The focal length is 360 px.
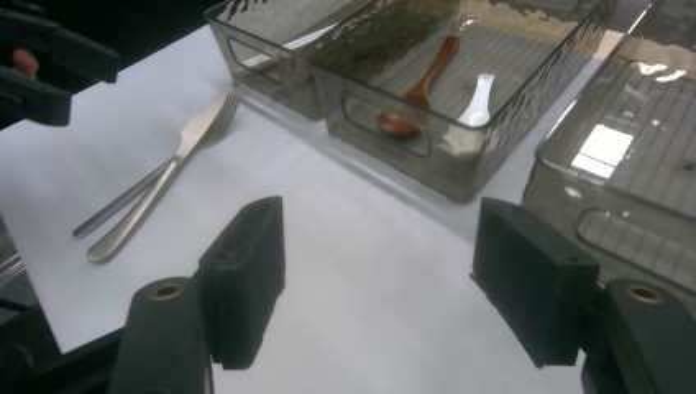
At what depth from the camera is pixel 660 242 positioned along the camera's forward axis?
17.4 centimetres

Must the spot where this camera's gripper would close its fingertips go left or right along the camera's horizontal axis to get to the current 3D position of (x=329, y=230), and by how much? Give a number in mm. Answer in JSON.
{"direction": "left", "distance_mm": 23}

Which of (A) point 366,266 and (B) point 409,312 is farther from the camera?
(A) point 366,266

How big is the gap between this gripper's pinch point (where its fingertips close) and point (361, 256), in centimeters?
14.6

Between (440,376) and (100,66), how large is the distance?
31.4 cm

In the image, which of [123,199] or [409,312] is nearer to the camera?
[409,312]

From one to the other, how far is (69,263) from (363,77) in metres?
0.304

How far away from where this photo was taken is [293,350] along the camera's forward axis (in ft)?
0.725

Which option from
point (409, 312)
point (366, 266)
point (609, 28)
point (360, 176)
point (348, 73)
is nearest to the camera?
point (409, 312)

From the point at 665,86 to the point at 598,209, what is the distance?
23.2 cm

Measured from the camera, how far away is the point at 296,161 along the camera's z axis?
0.323 metres

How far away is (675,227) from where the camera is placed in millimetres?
161

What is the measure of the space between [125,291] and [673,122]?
453 millimetres

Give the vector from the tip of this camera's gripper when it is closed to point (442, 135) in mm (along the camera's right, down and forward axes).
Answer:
(53, -49, 117)

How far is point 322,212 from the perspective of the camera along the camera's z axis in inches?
11.15

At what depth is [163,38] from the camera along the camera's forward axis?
1.828 feet

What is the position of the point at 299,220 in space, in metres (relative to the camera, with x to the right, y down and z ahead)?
(-0.037, 0.018, 0.282)

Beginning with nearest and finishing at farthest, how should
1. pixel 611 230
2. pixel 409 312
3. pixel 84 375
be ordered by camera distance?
1. pixel 84 375
2. pixel 611 230
3. pixel 409 312

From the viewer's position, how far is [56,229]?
312 mm

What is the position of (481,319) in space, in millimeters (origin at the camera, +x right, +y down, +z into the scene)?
(82, 74, 217)

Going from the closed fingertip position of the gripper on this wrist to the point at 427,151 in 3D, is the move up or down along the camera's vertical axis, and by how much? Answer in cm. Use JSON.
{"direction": "up", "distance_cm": 4.2}

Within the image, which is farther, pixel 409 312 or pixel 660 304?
pixel 409 312

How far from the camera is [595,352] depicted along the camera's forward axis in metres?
0.066

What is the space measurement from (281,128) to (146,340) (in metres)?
0.316

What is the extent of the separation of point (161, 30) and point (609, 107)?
0.601 metres

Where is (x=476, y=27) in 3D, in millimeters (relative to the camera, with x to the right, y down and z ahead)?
(153, -202, 418)

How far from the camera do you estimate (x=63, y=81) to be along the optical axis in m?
0.485
